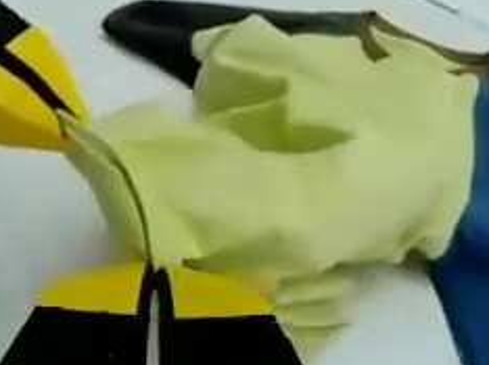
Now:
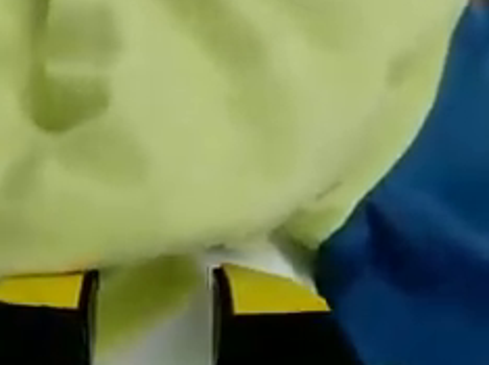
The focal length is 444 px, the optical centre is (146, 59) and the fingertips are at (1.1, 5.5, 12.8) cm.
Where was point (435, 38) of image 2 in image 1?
[464, 119]
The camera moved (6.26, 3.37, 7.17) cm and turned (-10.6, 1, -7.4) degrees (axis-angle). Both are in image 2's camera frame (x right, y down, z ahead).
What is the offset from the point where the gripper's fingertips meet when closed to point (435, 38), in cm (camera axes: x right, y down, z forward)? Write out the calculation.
Match in image 1: (464, 119)
Lens distortion: too large to triangulate
Depth ≈ 18.2 cm
Right of the camera ≈ 14.0 cm
Down from the camera ≈ -1.0 cm
Offset = (right, down, depth) - fingertips = (14.0, -1.0, 18.2) - (1.1, 5.5, 12.8) = (12.9, -6.5, 5.4) cm
Between the fingers? no
